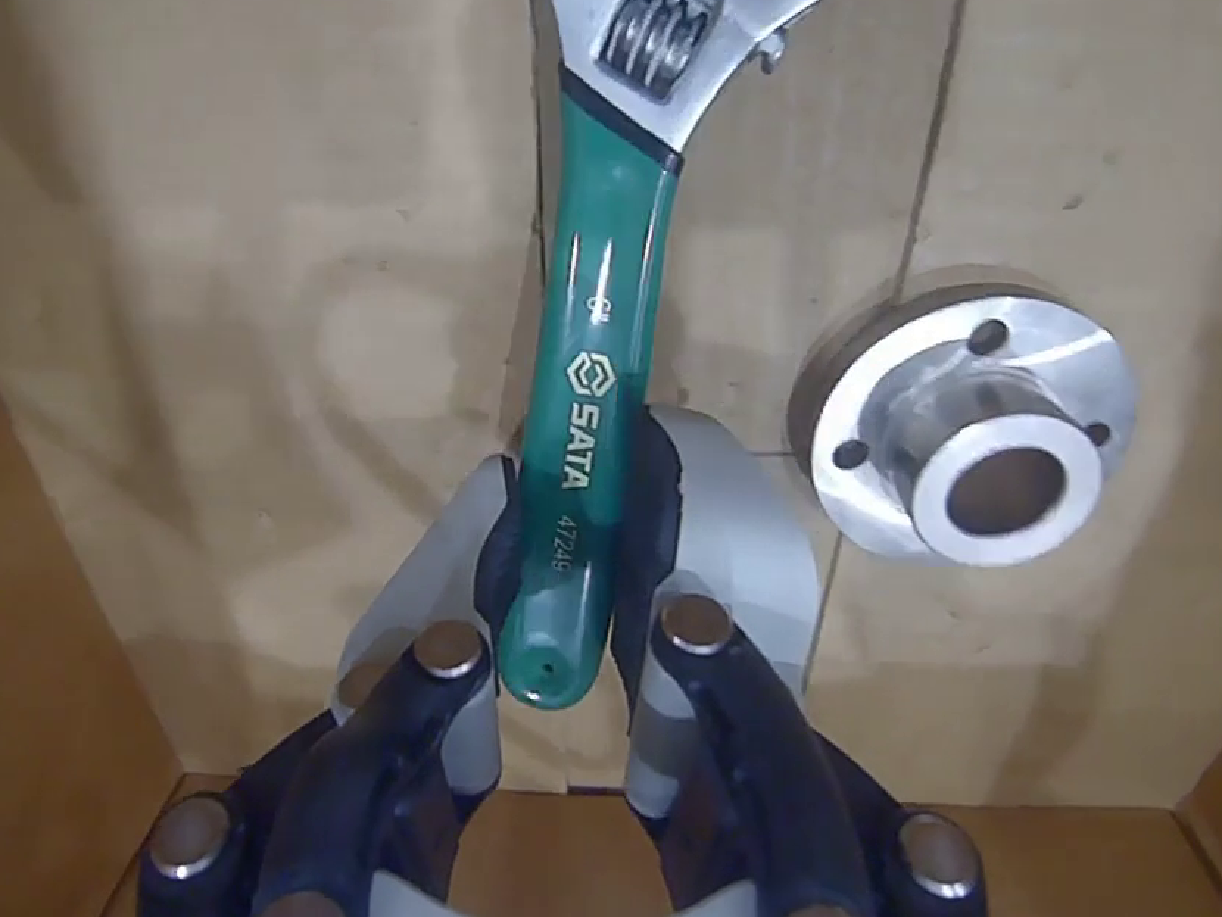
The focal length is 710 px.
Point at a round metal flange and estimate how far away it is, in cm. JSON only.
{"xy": [969, 423], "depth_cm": 11.5}
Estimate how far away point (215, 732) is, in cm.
19.9
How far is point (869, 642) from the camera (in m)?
0.165
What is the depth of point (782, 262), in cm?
12.1
